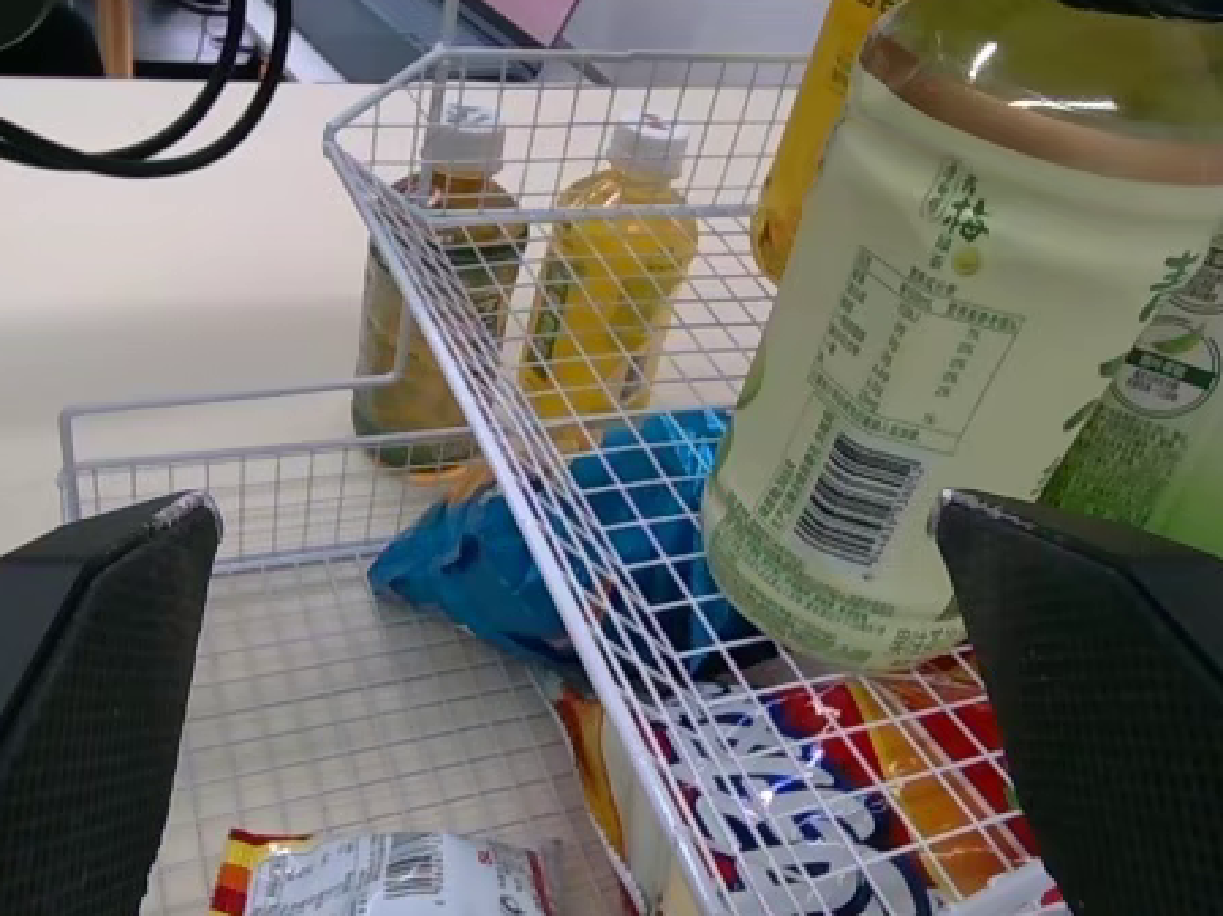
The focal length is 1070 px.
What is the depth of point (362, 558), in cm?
40.7
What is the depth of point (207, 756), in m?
0.33
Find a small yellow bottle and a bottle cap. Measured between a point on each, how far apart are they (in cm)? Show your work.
Small yellow bottle: at (615, 270), depth ≈ 41.1 cm
Bottle cap: at (645, 142), depth ≈ 39.8 cm
Gap across the image ≈ 4.7 cm
Depth gap = 41.1 − 39.8 = 1.3 cm
Distance = √(gap across the image² + depth gap²) = √(4.7² + 1.3²) = 4.9 cm
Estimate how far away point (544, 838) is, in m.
0.32
